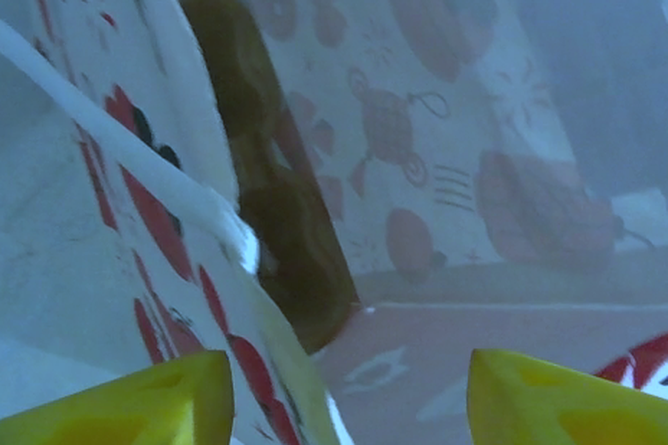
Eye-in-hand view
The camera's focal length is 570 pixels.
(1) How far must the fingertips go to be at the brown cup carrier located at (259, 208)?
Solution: 236 mm
